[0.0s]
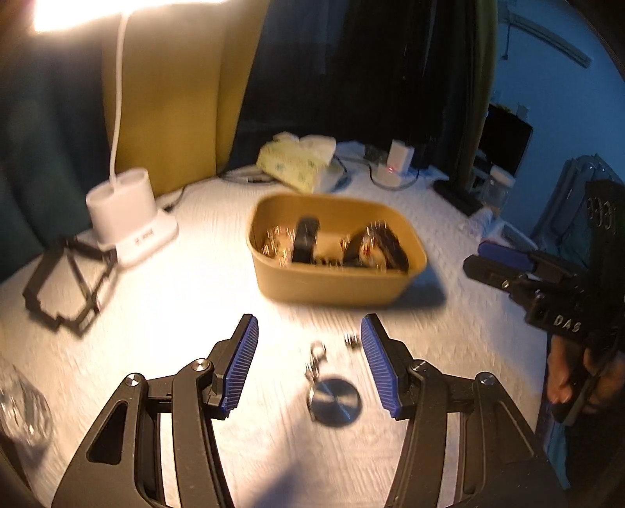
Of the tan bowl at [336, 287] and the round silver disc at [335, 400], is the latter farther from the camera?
No.
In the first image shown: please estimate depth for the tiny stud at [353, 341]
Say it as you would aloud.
Eight inches.
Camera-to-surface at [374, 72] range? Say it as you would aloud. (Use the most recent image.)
Twenty-four inches.
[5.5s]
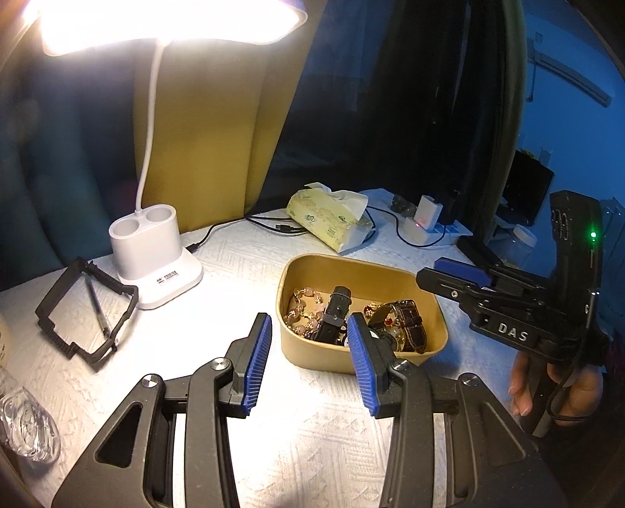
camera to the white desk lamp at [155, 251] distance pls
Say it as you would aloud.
Nine inches.
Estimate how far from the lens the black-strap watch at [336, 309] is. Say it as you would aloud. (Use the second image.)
Seven inches.
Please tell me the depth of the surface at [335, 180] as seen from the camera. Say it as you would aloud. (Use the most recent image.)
Twenty-one inches.
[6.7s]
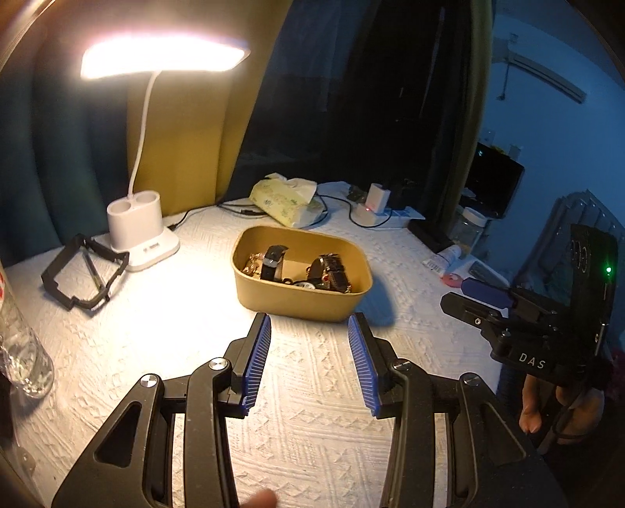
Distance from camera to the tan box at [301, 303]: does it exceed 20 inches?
No.
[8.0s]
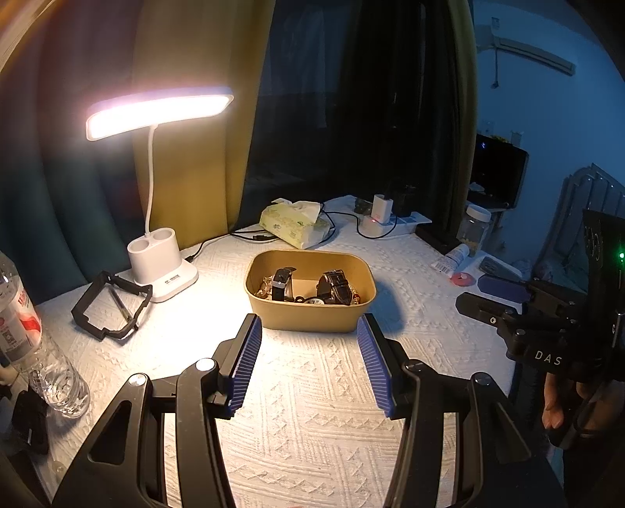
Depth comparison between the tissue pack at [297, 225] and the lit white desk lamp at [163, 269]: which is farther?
The tissue pack.
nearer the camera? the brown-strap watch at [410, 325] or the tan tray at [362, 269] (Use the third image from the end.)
The brown-strap watch.
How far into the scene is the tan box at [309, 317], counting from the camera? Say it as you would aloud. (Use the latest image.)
Eleven inches.
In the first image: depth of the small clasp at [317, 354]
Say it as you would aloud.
Seven inches.
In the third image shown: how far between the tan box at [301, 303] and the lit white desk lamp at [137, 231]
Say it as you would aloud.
Ten inches.
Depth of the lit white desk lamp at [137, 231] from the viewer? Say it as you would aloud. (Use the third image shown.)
Eleven inches.
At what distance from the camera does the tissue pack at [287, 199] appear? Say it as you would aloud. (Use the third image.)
Sixteen inches.
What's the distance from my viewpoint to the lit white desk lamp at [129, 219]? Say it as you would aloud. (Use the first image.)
Nine inches.
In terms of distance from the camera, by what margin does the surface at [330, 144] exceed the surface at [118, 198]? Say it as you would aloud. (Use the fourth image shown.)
Seventeen inches.
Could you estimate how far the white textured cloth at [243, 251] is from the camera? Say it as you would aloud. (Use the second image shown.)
Thirteen inches.
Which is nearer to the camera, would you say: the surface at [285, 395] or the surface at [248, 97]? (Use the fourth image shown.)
The surface at [285, 395].
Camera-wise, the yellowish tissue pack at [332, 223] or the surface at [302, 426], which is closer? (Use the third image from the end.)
The surface at [302, 426].
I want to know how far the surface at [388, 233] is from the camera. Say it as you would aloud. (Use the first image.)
Eight inches.
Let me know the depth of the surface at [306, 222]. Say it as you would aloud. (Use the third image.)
Seventeen inches.
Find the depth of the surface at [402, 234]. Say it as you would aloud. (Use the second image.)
Eighteen inches.
